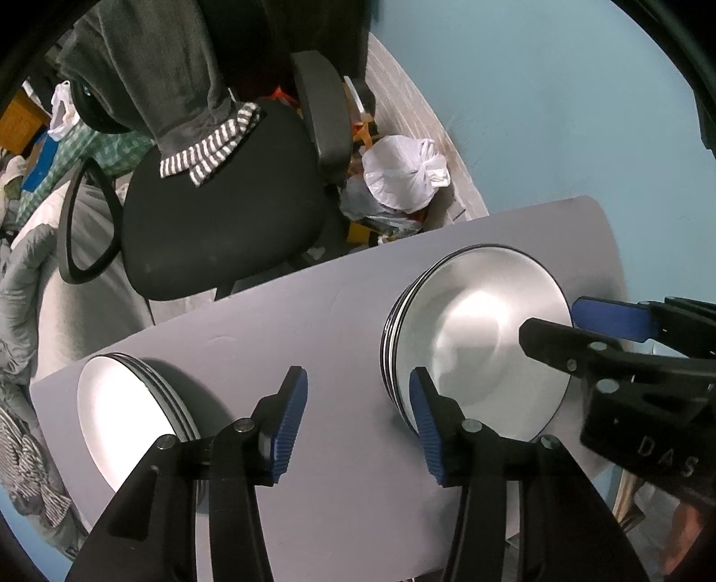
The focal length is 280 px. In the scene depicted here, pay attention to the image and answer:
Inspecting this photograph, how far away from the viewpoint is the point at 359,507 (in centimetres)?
20.1

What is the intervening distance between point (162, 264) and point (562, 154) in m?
0.680

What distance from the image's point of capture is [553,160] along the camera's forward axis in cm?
26.9

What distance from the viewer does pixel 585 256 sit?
21.7 centimetres

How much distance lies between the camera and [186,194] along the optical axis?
1.403 ft

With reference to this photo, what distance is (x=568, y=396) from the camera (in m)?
0.209

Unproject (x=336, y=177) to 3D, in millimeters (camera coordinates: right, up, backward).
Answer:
(-25, 158, -320)

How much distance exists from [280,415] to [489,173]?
1.756ft

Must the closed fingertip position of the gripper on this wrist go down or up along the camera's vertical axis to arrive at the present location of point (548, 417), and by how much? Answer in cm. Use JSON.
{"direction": "down", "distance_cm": 2.9}

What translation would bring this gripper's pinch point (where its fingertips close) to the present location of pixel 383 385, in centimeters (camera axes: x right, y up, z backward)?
(2.2, -3.1, -7.8)

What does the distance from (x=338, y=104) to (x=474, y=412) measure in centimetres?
35.6

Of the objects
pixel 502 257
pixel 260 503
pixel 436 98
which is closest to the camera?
pixel 502 257

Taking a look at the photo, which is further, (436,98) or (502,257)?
(436,98)

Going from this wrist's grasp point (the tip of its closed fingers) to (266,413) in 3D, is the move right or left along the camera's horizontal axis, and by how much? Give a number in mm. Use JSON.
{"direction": "left", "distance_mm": 30}

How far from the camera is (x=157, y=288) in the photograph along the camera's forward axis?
16.91 inches

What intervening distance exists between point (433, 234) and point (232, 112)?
482 mm

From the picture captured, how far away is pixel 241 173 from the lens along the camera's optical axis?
1.418 feet

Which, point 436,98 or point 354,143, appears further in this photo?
point 354,143

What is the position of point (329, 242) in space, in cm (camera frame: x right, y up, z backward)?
(-8.7, 19.7, -87.9)

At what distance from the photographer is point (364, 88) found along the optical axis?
73.5cm

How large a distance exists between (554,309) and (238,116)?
0.576 meters

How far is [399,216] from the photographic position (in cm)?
65.0

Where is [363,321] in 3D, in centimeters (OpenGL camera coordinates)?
(0.5, -1.5, -21.1)

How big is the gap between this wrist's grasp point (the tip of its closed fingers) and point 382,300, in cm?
9.2

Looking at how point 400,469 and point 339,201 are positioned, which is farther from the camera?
point 339,201

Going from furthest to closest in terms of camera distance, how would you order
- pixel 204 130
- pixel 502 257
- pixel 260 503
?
1. pixel 204 130
2. pixel 260 503
3. pixel 502 257

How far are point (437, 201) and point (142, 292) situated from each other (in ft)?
2.440
